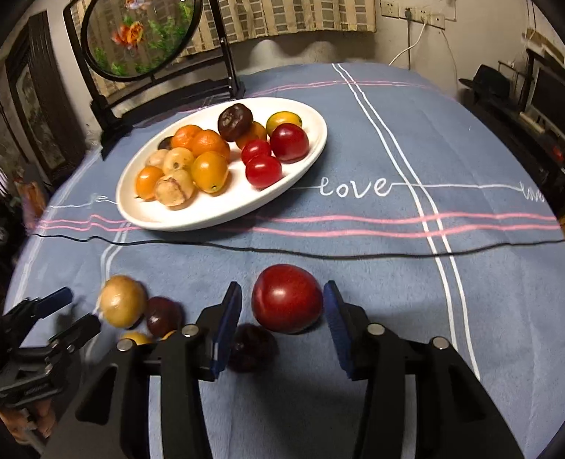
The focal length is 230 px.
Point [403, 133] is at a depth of twenty-three centimetres.
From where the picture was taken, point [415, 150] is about twenty-one centimetres away.
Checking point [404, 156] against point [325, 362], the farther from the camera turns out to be point [404, 156].
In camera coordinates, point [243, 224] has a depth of nineteen centimetres.
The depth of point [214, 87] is thirty-eight centimetres.
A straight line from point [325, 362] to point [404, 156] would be twenty-one centimetres long.
